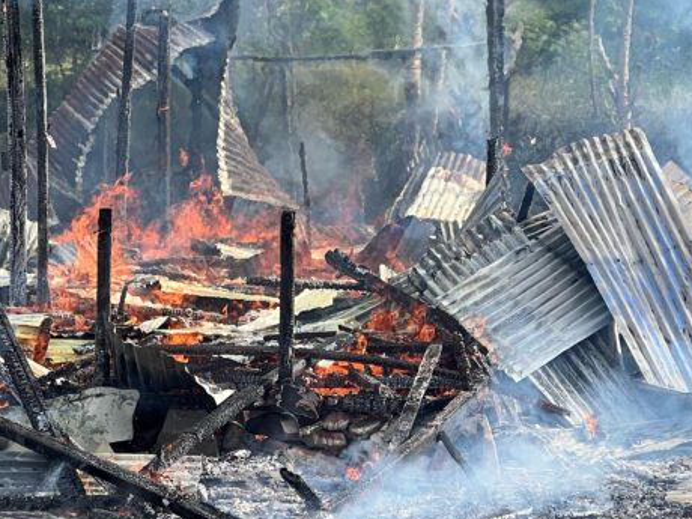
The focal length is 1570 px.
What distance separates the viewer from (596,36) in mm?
27172

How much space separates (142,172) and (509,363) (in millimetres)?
10741

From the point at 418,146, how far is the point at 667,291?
42.8 feet

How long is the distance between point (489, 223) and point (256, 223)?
287 inches

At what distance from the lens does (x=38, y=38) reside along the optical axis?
43.1ft

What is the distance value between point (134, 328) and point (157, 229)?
22.4 ft

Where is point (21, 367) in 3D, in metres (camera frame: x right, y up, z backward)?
(-1.88, -0.63, -9.05)

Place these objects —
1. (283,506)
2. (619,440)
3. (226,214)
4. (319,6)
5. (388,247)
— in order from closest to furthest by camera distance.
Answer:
(283,506)
(619,440)
(388,247)
(226,214)
(319,6)

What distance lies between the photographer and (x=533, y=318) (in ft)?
34.5

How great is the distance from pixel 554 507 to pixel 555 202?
10.4ft

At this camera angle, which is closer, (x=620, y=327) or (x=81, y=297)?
(x=620, y=327)

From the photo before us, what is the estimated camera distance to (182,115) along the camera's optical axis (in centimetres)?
2142

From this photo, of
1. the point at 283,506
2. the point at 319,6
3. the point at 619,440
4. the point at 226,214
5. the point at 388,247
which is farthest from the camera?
the point at 319,6

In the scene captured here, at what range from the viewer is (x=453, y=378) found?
32.0ft

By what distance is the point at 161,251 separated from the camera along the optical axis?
1744 cm

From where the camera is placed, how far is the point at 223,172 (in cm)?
1945

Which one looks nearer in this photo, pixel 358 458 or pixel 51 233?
pixel 358 458

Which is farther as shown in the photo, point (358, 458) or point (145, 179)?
point (145, 179)

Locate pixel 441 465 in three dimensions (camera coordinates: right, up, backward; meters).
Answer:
(0.54, -1.17, -9.03)

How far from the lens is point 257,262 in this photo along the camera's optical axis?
16393 millimetres

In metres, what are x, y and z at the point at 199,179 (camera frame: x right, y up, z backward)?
(-1.83, 1.00, -19.55)

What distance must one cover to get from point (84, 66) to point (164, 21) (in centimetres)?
487

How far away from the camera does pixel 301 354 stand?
988 cm
